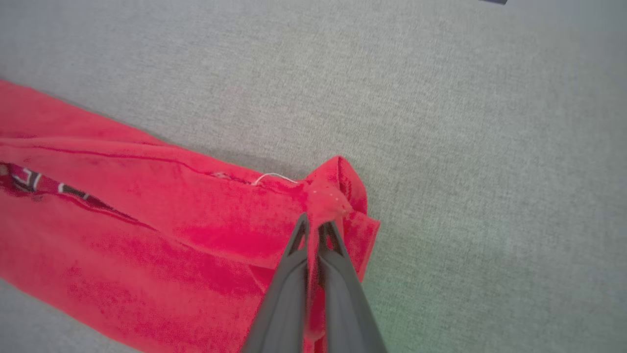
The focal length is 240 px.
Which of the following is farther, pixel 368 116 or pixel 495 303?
pixel 368 116

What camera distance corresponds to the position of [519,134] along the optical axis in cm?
16.9

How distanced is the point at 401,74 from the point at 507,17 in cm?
12.6

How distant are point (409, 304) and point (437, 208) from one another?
6.2cm

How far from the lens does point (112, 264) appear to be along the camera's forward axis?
152 mm

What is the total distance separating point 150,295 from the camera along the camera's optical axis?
0.145 meters

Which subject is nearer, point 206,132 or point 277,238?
point 277,238

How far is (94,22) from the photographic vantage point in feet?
0.774

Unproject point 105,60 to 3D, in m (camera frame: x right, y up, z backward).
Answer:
(-0.192, 0.108, -0.214)

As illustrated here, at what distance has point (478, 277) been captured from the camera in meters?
0.141

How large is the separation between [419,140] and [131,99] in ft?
0.766

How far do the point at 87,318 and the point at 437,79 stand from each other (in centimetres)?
29.6

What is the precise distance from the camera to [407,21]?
0.697ft

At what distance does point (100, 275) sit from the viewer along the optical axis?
0.494 ft

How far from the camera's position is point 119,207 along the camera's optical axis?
156 millimetres

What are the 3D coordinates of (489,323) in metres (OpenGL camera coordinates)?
(0.102, -0.084, -0.133)

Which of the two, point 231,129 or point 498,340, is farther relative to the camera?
point 231,129

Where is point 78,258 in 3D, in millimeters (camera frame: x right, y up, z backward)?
(-158, -55, -155)

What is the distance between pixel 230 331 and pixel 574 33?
35.7 centimetres

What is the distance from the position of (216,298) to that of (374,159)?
0.134m

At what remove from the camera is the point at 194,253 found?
149mm
